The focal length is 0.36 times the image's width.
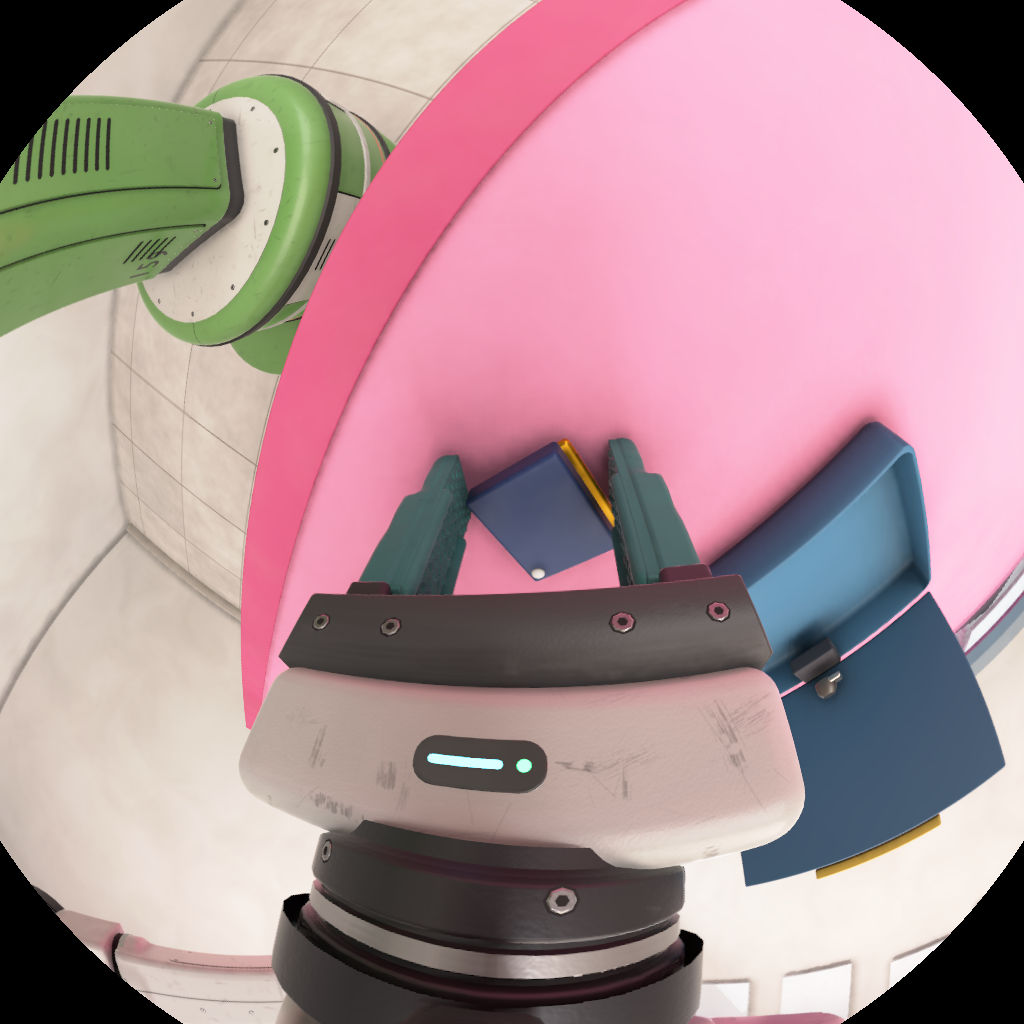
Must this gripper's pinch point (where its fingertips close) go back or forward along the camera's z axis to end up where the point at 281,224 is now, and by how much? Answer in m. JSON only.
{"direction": "forward", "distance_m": 0.093}

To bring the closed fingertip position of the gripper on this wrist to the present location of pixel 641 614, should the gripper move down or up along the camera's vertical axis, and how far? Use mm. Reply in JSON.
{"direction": "down", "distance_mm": 33}

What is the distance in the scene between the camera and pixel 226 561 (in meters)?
1.39

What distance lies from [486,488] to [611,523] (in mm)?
58

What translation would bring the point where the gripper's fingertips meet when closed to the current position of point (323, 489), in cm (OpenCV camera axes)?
(-10.5, 0.4, 1.5)

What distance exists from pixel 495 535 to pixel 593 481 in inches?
1.85

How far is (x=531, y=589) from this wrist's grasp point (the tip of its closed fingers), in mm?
71

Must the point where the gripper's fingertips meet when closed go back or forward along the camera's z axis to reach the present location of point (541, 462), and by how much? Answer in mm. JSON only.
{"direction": "back", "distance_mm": 19}

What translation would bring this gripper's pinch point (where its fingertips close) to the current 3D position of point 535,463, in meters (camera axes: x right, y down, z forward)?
(-0.001, -0.003, -0.018)

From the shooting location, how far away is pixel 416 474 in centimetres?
15.7

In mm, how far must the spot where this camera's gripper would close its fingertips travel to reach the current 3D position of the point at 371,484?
76

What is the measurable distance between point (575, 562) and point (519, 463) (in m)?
0.05

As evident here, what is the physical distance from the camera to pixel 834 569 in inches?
6.49

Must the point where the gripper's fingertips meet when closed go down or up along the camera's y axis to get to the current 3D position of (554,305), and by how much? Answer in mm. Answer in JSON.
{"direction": "up", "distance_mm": 55}

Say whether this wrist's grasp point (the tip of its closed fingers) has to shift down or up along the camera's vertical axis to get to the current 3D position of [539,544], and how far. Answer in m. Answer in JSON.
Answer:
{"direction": "down", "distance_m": 0.029}

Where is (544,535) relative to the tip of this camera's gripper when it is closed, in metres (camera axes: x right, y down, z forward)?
(0.004, 0.025, 0.001)

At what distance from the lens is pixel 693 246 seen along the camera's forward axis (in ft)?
0.30

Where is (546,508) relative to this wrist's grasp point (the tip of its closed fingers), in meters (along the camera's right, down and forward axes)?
(0.004, 0.014, -0.008)

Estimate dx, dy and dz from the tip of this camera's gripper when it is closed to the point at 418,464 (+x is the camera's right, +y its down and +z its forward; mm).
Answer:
(-51, -5, 2)

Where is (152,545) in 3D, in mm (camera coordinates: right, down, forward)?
(-2129, 198, 1421)
